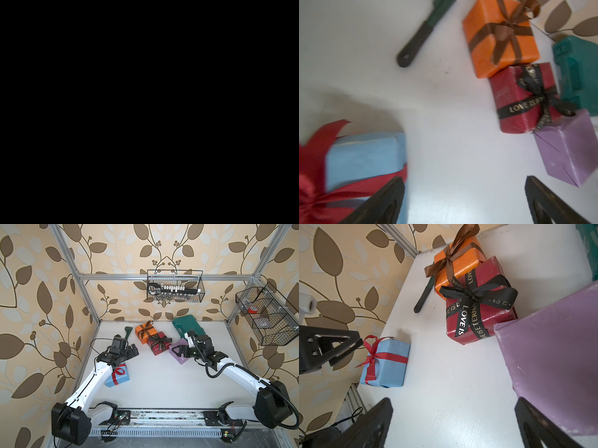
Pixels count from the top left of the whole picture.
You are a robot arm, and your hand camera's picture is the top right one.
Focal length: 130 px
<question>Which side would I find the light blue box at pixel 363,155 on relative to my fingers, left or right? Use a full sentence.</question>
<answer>Relative to my fingers, the light blue box at pixel 363,155 is on my left.</answer>
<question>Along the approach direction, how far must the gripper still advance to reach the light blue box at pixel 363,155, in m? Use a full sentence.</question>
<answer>The gripper's remaining advance to be level with the light blue box at pixel 363,155 is 0.045 m.</answer>
